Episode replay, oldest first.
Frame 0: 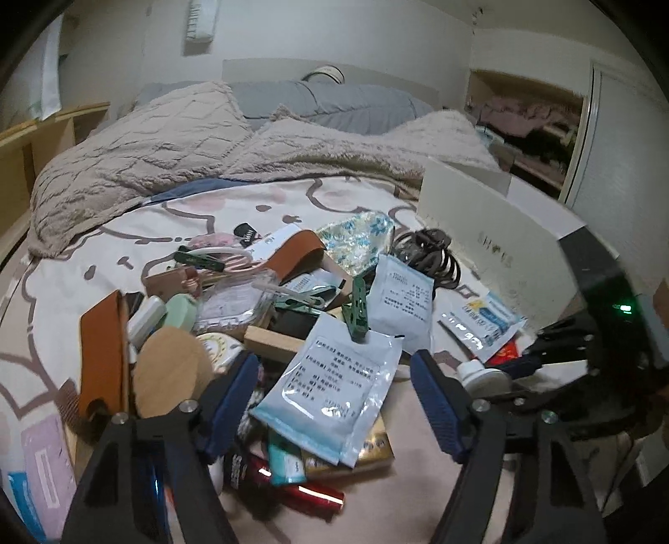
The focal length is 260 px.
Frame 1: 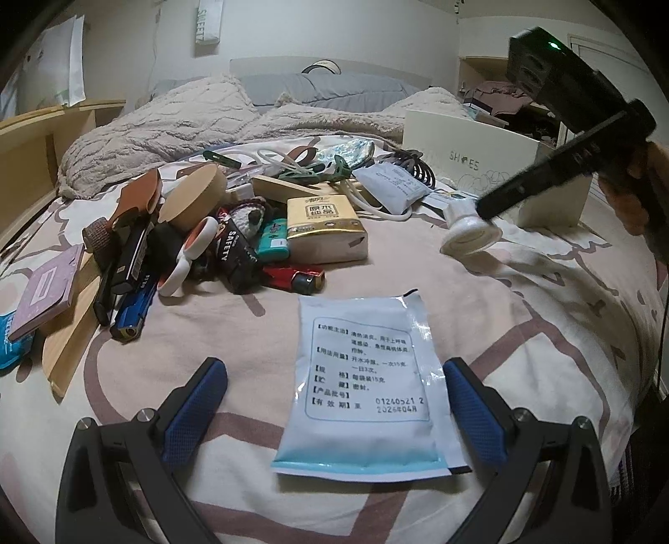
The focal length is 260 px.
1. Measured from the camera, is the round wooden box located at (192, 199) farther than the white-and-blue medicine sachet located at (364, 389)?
Yes.
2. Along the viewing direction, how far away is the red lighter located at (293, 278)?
0.149 metres.
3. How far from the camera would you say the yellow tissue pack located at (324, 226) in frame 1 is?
0.163 metres.
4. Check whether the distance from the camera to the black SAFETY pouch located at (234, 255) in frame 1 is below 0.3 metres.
Yes.
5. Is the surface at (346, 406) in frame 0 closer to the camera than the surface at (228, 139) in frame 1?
Yes.
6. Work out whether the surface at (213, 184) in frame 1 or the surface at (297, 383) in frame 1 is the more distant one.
The surface at (213, 184) in frame 1.
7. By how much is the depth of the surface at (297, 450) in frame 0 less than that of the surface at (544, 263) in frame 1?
0.045 metres.
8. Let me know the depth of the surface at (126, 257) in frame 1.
0.133 metres.
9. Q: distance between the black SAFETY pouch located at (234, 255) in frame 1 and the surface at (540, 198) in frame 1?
0.328 metres.
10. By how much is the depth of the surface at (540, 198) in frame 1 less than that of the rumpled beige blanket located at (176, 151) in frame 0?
0.222 metres.
